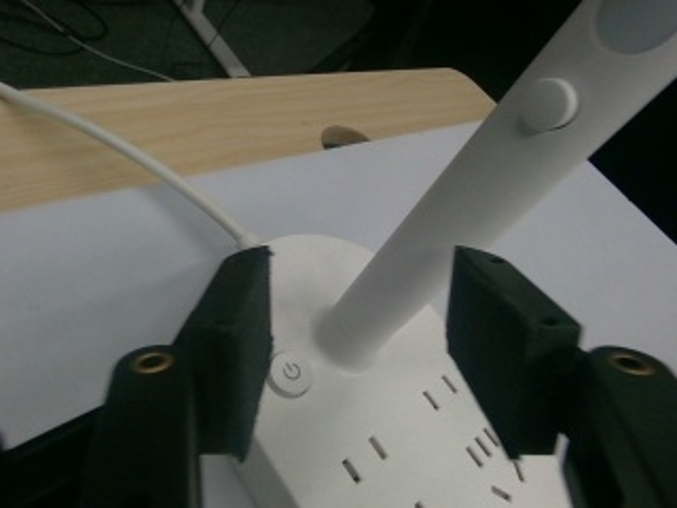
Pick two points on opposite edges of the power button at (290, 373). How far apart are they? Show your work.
True span ≈ 1.4 cm
Edge pixels: (290, 354), (290, 396)
Span in the image = 396 - 354 = 42 px
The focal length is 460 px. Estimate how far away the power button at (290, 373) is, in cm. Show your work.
Depth = focal length × true span / span in the image = 460 × 1.4 / 42 = 15.3 cm
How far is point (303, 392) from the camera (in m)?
0.152
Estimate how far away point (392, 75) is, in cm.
43.4
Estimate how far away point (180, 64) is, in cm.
147.6
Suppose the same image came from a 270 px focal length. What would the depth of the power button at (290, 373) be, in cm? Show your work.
Depth = focal length × true span / span in the image = 270 × 1.4 / 42 = 9.0 cm
